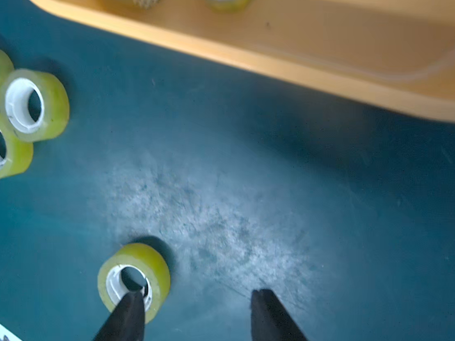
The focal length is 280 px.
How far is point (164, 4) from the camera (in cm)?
17.4
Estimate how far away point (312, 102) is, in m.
0.160
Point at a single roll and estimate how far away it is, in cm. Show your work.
Position in the image: (138, 261)
Opposite edges: (99, 269), (169, 290)
Span in the image = sqrt((169 - 99)^2 + (290 - 269)^2) = 73 px
Physical span ≈ 5.2 cm
Distance from the camera = focal length * physical span / span in the image = 280 * 5.2 / 73 = 19.9 cm
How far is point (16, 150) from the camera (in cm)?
21.0
